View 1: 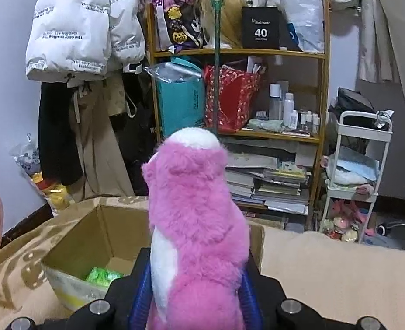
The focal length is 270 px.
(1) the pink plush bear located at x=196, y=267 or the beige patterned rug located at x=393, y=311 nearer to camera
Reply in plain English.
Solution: Comparing the pink plush bear located at x=196, y=267 and the beige patterned rug located at x=393, y=311, the smaller distance from the camera belongs to the pink plush bear.
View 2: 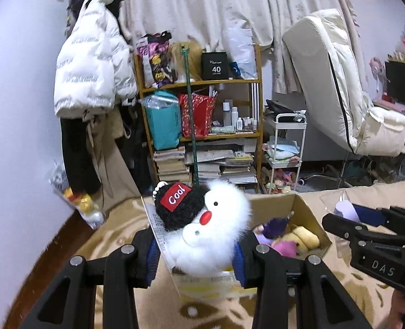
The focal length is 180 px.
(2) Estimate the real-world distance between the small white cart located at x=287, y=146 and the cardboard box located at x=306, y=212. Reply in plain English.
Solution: As the crow flies, the small white cart located at x=287, y=146 to the cardboard box located at x=306, y=212 is 31.7 in.
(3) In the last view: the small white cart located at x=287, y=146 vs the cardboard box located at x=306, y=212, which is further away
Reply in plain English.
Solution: Of the small white cart located at x=287, y=146 and the cardboard box located at x=306, y=212, the more distant from the viewpoint is the small white cart.
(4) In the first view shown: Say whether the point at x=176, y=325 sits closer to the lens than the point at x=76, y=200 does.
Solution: yep
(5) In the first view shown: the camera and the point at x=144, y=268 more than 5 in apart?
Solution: nope
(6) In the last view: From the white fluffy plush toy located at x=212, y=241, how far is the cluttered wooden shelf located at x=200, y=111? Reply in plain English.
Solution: The direct distance between the white fluffy plush toy located at x=212, y=241 and the cluttered wooden shelf located at x=200, y=111 works out to 37.0 in.
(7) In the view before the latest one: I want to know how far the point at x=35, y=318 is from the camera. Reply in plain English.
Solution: In camera coordinates, the point at x=35, y=318 has a depth of 11.7 in.
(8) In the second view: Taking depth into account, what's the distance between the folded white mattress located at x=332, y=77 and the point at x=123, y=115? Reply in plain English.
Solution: The estimated distance from the point at x=123, y=115 to the folded white mattress located at x=332, y=77 is 46.6 in.
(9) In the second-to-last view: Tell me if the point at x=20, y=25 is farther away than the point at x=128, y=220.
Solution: yep
